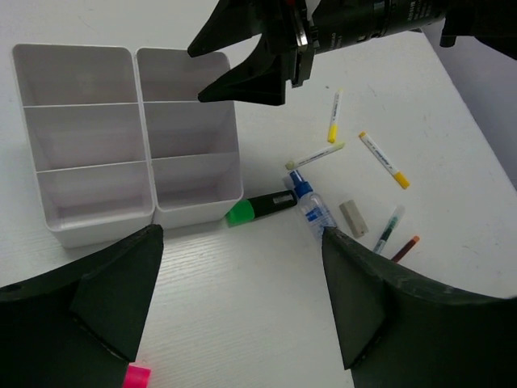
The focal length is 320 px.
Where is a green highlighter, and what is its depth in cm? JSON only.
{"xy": [250, 209], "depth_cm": 40.9}
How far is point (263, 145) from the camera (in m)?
0.476
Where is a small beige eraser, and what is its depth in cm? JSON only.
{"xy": [354, 218], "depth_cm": 47.2}
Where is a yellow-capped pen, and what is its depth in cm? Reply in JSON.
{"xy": [399, 177], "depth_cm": 54.7}
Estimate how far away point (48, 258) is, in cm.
32.4
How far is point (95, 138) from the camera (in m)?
0.327
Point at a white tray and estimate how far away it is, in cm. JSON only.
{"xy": [128, 149], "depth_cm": 36.6}
